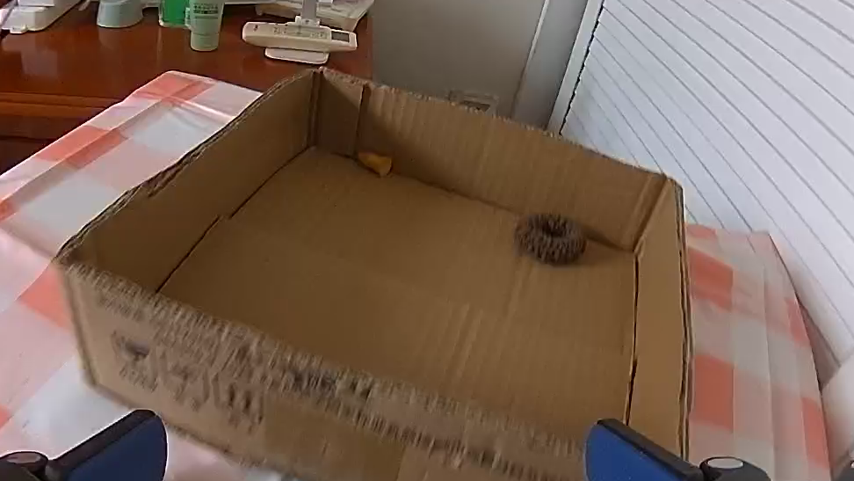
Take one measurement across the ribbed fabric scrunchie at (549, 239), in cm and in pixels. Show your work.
Physical span ≈ 4.8 cm
Edges: (514, 240), (588, 240)
Apparent span = 588 - 514 = 74 px
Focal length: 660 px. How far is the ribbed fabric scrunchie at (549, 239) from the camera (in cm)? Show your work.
Distance = focal length · physical span / apparent span = 660 · 4.8 / 74 = 42.8 cm
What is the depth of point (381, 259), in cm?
38.0
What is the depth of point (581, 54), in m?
0.960
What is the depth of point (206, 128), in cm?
48.5
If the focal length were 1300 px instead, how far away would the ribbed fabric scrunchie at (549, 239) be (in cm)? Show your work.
Distance = focal length · physical span / apparent span = 1300 · 4.8 / 74 = 84.3 cm
